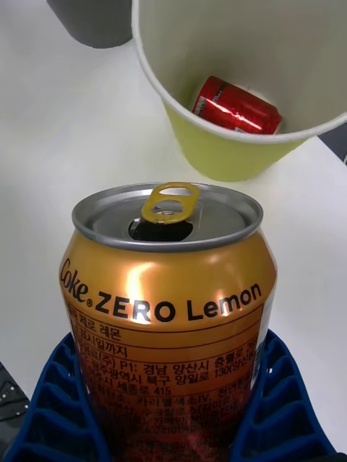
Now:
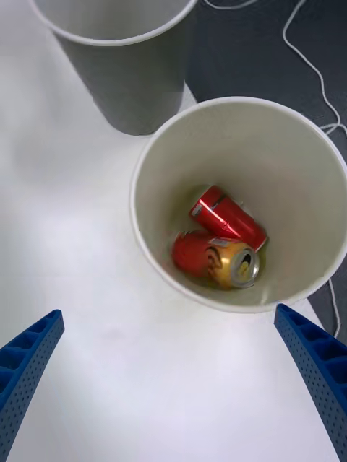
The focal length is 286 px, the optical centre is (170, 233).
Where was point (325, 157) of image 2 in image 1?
out of view
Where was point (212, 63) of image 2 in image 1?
out of view
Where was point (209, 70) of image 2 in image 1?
out of view
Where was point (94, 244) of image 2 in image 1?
[106, 176]
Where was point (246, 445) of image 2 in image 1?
[319, 327]
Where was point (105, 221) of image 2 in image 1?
[110, 149]
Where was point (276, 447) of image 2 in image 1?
out of view
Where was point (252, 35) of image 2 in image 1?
out of view
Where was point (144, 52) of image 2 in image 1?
out of view
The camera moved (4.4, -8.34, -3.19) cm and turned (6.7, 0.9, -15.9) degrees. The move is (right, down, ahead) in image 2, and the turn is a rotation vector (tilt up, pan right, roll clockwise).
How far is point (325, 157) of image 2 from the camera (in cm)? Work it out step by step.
In image 1: out of view, so can't triangulate
Depth ≈ 27.9 cm
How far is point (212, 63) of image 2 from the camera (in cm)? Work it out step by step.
In image 1: out of view, so can't triangulate
Depth ≈ 112.6 cm
